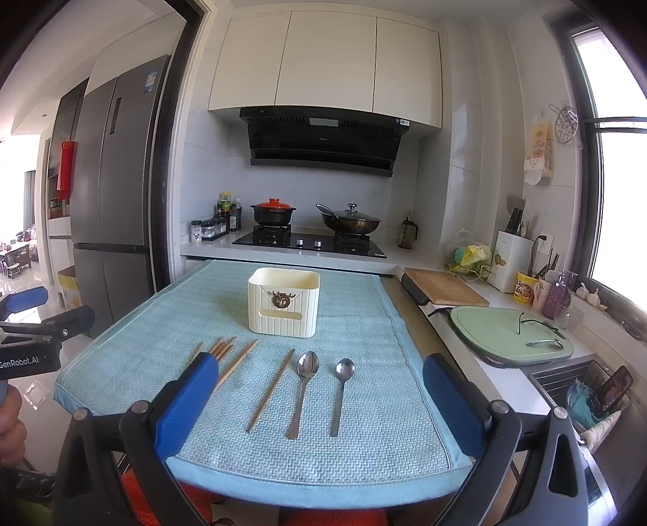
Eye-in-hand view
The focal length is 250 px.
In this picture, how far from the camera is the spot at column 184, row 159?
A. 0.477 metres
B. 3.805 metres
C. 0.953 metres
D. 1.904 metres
C. 0.953 metres
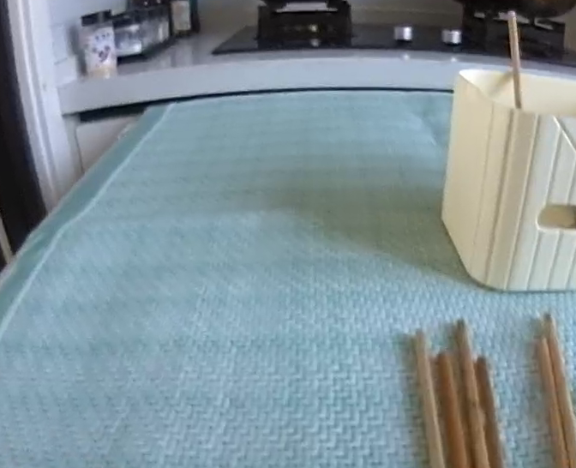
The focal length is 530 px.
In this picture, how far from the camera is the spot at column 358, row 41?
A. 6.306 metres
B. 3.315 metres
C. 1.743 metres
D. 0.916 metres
D. 0.916 metres
